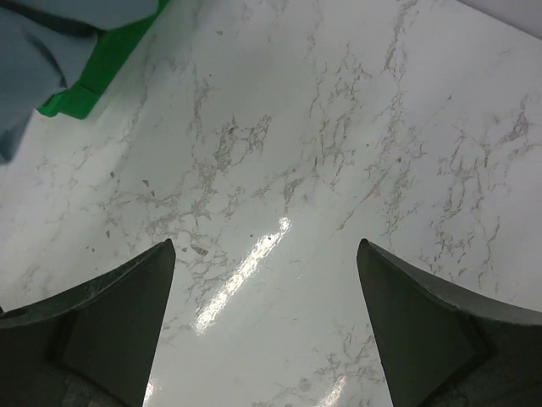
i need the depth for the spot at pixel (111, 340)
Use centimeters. roughly 9.1 cm
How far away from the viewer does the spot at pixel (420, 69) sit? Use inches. roughly 14.1 in
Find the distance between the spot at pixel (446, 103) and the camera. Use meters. roughly 0.344 m
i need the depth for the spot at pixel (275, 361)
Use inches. roughly 14.2 in
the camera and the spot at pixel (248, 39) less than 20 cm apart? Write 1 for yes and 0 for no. 0
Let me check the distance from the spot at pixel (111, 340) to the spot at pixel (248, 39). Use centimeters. roughly 42.8 cm
